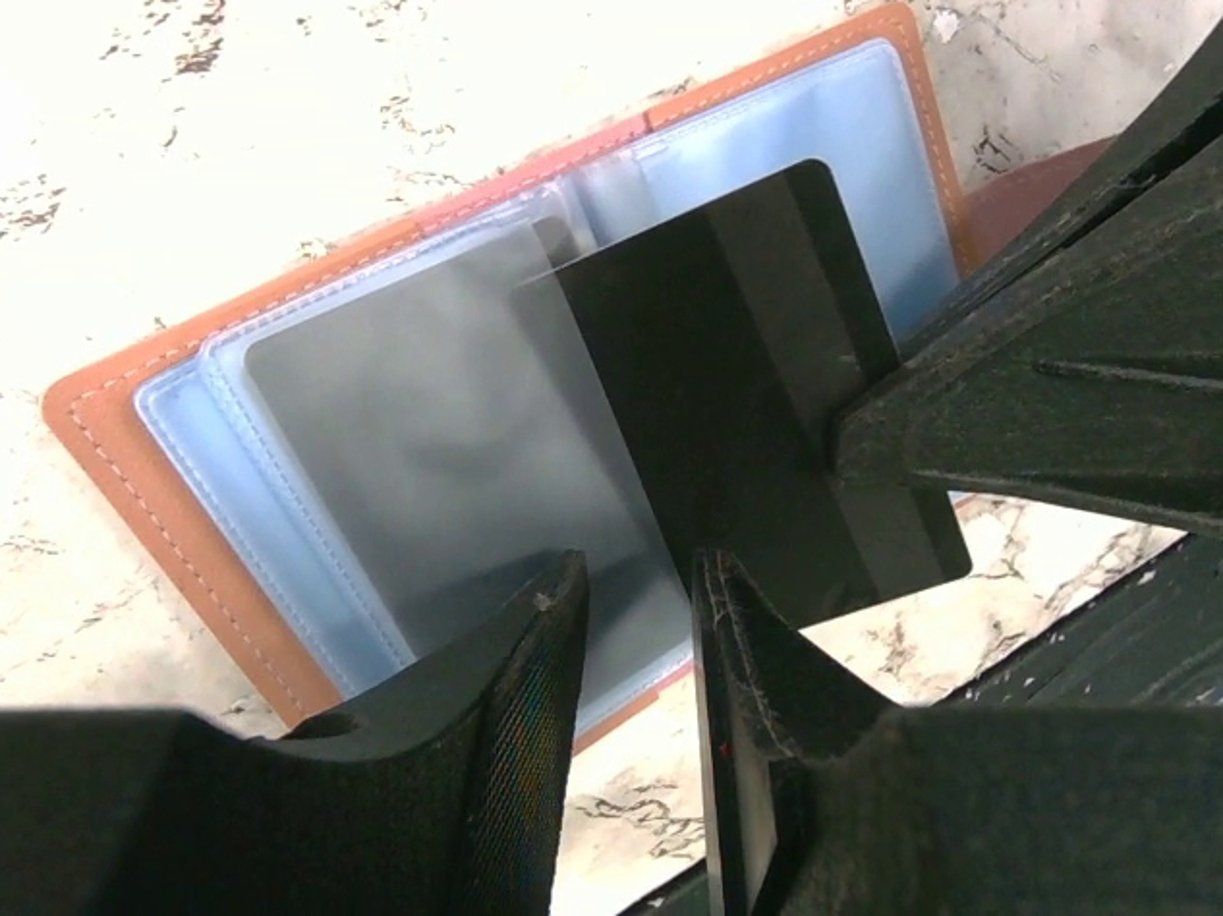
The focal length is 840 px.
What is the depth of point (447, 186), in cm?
13.5
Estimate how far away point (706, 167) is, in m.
0.146
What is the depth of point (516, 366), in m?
0.141
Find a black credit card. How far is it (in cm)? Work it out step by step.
Position in the image: (744, 395)
Opposite edges: (688, 213), (851, 612)
Apparent span = √((851 - 688)² + (612 - 213)²) = 431 px
Actual span ≈ 8.0 cm
Depth = focal length · actual span / apparent span = 840 · 8.0 / 431 = 15.6 cm
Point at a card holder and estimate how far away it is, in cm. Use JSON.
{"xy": [114, 455], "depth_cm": 12.4}
